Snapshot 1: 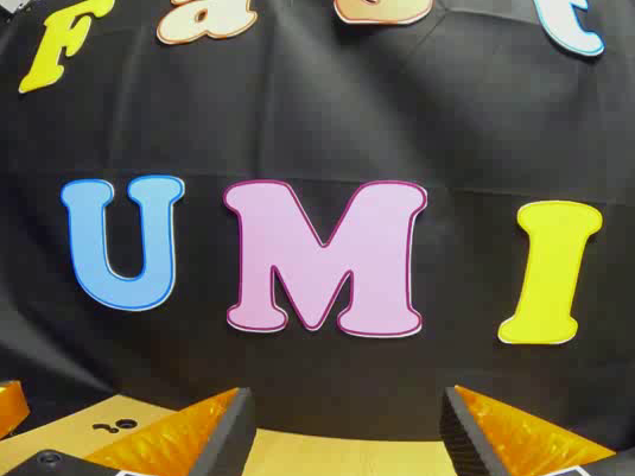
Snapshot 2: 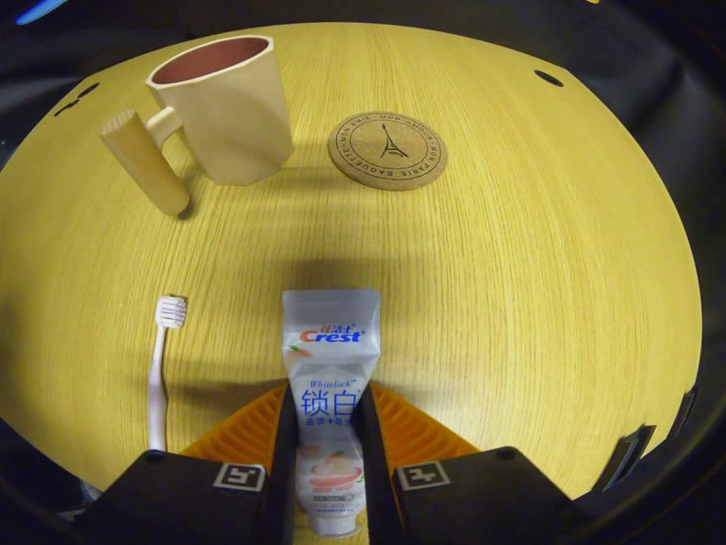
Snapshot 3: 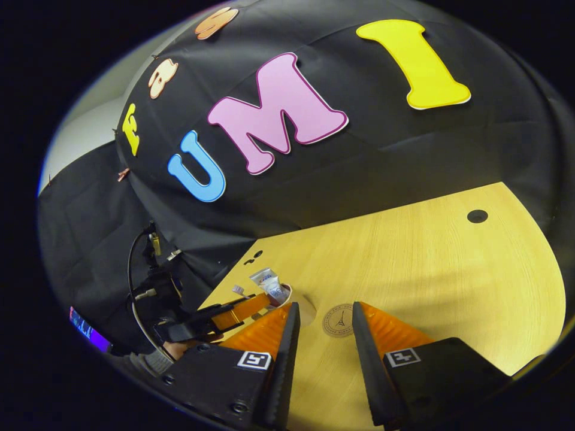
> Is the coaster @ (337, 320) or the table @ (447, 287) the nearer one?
The table.
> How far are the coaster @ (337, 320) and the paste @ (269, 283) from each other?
0.155 m.
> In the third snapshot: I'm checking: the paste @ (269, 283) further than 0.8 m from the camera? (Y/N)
N.
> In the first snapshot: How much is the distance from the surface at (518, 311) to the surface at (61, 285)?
0.969 m.
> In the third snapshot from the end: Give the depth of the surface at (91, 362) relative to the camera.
0.778 m.
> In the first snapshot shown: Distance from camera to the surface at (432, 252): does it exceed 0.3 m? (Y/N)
Y.
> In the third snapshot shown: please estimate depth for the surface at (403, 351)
0.056 m.
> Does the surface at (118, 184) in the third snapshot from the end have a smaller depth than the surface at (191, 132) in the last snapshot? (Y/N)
N.
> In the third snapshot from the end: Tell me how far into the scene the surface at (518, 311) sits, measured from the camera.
0.579 m.
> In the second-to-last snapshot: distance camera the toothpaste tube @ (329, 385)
0.122 m.
